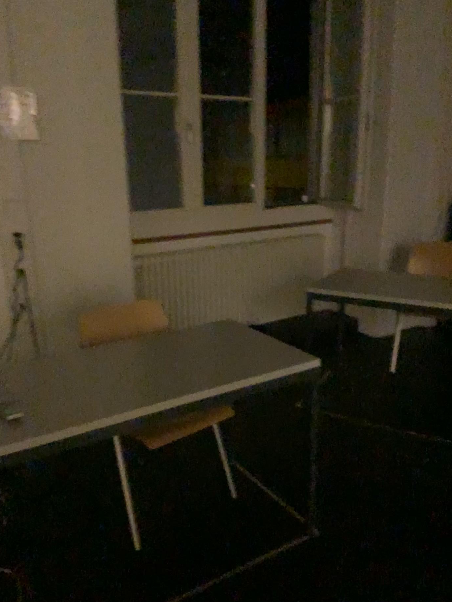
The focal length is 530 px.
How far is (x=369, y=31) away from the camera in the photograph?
381 cm

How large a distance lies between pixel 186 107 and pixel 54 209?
4.37ft

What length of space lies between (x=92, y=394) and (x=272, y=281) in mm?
2568

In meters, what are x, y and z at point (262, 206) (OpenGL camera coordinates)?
(0.28, 0.72, -4.08)

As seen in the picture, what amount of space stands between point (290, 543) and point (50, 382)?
1.09m

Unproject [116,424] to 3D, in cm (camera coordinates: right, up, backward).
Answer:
(-32, -36, -153)

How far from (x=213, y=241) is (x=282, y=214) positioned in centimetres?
73

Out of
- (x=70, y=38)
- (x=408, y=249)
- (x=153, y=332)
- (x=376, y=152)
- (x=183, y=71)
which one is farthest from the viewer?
(x=408, y=249)

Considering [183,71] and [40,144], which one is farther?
[183,71]

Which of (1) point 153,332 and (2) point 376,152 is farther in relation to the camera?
(2) point 376,152

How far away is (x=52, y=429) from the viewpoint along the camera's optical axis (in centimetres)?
144

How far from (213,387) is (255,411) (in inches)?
55.4

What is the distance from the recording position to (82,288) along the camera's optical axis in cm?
282

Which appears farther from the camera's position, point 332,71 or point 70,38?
point 332,71

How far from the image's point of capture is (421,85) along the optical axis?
3.98 metres

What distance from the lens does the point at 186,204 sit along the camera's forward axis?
3.68 metres

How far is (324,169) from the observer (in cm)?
433

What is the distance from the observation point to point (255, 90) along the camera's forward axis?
3789 mm

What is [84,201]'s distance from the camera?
2.74 metres

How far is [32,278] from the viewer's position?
261 centimetres

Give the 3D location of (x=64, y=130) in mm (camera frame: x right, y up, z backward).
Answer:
(-795, 843, -2614)

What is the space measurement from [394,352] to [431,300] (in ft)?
3.92

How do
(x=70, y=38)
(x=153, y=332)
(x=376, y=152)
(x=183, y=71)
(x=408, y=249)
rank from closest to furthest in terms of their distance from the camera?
(x=153, y=332) < (x=70, y=38) < (x=183, y=71) < (x=376, y=152) < (x=408, y=249)
